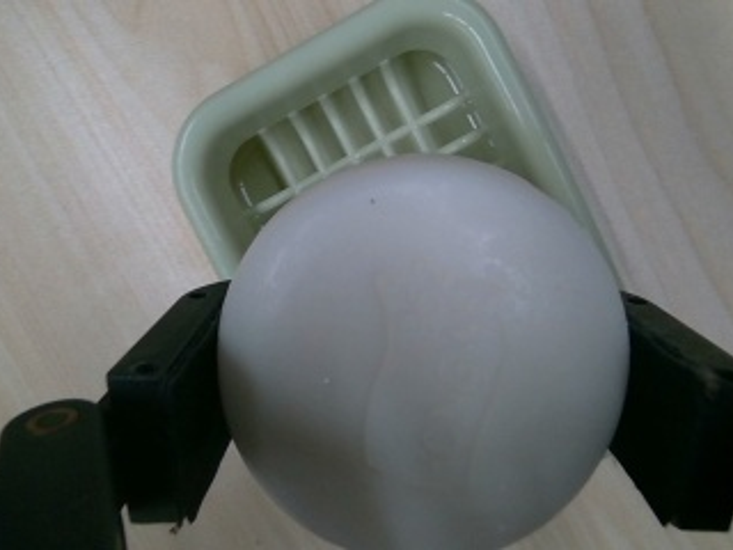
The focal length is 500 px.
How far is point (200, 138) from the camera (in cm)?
11.7
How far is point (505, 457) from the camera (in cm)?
6.9
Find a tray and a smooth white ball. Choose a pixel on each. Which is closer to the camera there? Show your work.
Tray: pixel (218, 138), depth: about 11.9 cm
Smooth white ball: pixel (424, 354), depth: about 6.8 cm
Compare the depths: 6.8 < 11.9
Closer to the camera: smooth white ball
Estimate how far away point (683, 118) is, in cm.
14.0
